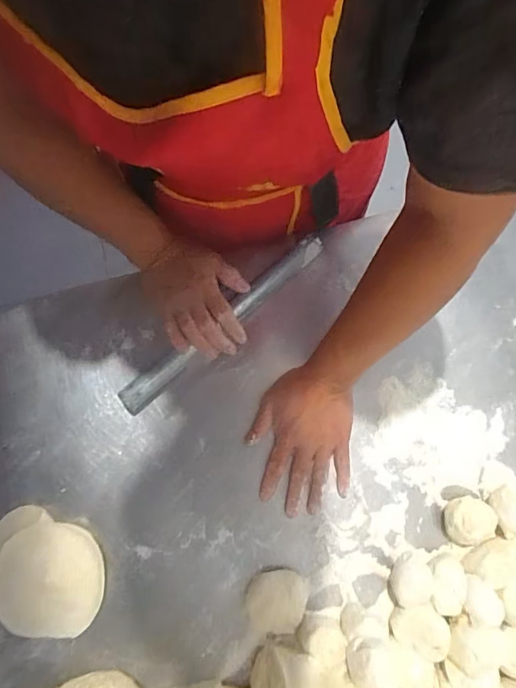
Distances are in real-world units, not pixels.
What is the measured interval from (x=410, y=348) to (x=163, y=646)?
1.402 feet

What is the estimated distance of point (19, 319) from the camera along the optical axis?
52.7cm

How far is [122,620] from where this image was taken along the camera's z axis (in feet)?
1.452

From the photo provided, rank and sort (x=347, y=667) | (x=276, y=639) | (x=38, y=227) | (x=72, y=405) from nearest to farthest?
(x=347, y=667) → (x=276, y=639) → (x=72, y=405) → (x=38, y=227)

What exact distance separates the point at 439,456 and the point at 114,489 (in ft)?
1.215

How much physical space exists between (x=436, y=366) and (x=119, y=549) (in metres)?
0.415

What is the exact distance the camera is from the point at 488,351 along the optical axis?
519 mm

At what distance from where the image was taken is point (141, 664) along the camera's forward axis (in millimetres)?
433

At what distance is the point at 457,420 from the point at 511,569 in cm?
15.8

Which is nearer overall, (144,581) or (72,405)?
(144,581)

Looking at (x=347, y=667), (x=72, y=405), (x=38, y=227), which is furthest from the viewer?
(x=38, y=227)

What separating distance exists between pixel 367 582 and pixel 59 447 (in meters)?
0.374

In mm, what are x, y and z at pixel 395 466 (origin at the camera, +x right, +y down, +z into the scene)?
(156, 140, 480)

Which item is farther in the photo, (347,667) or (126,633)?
(126,633)

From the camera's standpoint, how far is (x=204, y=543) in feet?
1.512

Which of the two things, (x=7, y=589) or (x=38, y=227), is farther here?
(x=38, y=227)

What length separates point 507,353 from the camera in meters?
0.517

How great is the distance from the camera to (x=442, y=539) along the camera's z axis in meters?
0.460

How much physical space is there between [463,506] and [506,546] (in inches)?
2.23

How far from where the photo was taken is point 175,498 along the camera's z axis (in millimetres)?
474

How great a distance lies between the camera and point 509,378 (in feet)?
1.670

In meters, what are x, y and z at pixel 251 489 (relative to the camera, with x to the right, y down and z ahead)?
(-0.007, 0.169, 0.486)

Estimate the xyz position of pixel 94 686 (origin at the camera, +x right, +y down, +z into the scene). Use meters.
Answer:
(-0.158, 0.333, 0.399)
